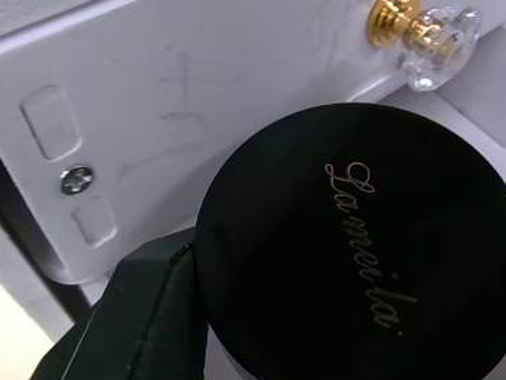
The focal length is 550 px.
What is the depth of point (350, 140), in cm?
9.0
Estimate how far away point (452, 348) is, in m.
0.075
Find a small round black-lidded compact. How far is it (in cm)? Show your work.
Pixel: (362, 239)
Edges: (217, 336), (505, 186)
Size in the image = sqrt((505 - 217)**2 + (336 - 186)**2) = 325 px
Actual size ~ 5.1 cm
Depth = focal length * actual size / size in the image = 550 * 5.1 / 325 = 8.6 cm
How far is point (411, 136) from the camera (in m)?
0.091
